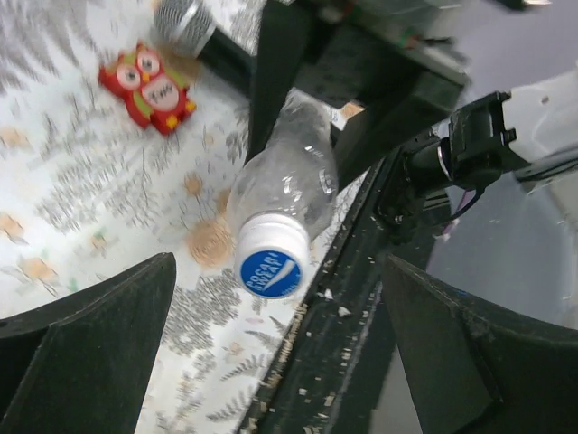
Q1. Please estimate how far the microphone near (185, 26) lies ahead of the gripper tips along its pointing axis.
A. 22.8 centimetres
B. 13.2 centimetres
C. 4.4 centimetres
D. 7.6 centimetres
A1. A

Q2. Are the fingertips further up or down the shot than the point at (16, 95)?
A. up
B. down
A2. B

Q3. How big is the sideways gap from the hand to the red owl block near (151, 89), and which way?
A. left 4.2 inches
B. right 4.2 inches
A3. A

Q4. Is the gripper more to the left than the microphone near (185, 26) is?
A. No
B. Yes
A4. A

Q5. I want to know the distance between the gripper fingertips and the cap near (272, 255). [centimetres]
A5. 1.5 centimetres

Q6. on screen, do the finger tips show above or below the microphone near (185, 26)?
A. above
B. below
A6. B

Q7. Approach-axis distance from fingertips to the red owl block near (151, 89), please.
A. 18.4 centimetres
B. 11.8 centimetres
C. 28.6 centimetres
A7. A

